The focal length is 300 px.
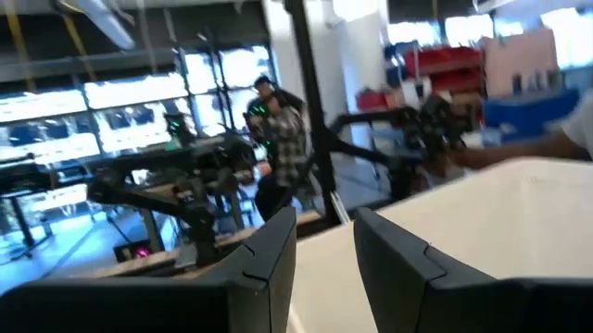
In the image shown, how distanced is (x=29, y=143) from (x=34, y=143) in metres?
0.052

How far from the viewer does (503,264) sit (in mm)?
413

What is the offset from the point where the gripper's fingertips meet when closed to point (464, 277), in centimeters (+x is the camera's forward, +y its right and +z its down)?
(-5.1, 2.2, 0.2)

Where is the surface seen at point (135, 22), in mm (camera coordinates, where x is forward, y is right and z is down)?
(3339, -1838, -1649)

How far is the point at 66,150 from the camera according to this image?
3380 mm

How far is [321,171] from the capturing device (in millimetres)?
832

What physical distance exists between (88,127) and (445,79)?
3.952 meters

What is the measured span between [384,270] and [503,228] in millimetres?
417

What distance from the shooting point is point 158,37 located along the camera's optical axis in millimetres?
3413

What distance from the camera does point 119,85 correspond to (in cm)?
338.7

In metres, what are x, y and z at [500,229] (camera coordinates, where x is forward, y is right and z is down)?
(0.403, 0.273, 0.083)

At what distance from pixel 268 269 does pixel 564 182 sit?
0.453 meters

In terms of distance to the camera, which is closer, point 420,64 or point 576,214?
point 576,214

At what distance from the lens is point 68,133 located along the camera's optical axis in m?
3.360

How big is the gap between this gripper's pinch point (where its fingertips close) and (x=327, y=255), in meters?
0.241

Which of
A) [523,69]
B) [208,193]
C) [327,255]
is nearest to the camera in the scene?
[327,255]

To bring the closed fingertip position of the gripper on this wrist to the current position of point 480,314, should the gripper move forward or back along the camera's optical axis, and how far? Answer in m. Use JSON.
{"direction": "back", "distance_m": 0.066}

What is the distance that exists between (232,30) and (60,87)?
200.0cm

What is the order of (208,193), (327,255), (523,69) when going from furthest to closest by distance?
(523,69) > (208,193) > (327,255)

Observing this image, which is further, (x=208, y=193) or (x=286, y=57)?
(x=286, y=57)

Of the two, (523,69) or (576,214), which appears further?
(523,69)

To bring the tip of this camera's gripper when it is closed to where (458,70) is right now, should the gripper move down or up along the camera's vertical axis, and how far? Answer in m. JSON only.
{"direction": "up", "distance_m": 1.045}

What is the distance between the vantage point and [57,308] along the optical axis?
0.117 ft

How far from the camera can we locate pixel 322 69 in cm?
379.5

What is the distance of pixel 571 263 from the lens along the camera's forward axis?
0.380 meters

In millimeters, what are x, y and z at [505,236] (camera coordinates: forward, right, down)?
(407, 282, 92)

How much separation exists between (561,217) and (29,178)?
14.838 ft
